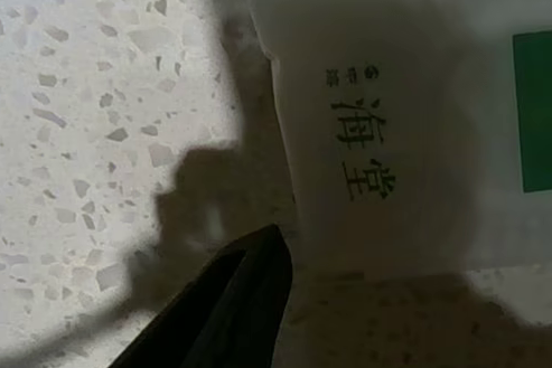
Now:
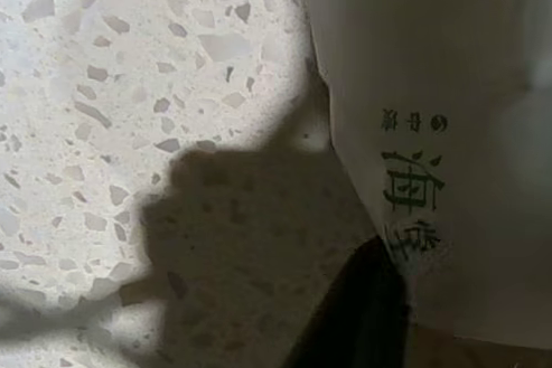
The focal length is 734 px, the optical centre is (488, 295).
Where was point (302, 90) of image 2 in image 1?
[222, 67]
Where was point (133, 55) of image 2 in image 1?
[76, 59]
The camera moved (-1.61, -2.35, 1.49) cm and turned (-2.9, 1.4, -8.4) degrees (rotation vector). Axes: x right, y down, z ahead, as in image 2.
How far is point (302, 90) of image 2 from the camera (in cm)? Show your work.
In image 1: (222, 67)
Lens distortion: small
With the camera's turn undone = (222, 67) rotated by (2.9, -1.4, 8.4) degrees = (236, -16)
Shift in y = -16 − 90 = -106 px
Pixels from centre = -16 − 295 = -311 px
Depth = (focal length × move down − pixels from centre × move ahead) / shift = (734 × (-2.35) − (-311) × 1.49) / (-106) = (-1724.9 − (-463.39)) / (-106) = -1261.51 / (-106) = 11.9 cm
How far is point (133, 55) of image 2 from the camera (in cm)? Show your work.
In image 1: (76, 59)
Lens distortion: small
With the camera's turn undone = (76, 59) rotated by (2.9, -1.4, 8.4) degrees = (87, -48)
Shift in y = -48 − 55 = -103 px
Pixels from centre = -48 − 295 = -343 px
Depth = (focal length × move down − pixels from centre × move ahead) / shift = (734 × (-2.35) − (-343) × 1.49) / (-103) = (-1724.9 − (-511.07)) / (-103) = -1213.83 / (-103) = 11.8 cm
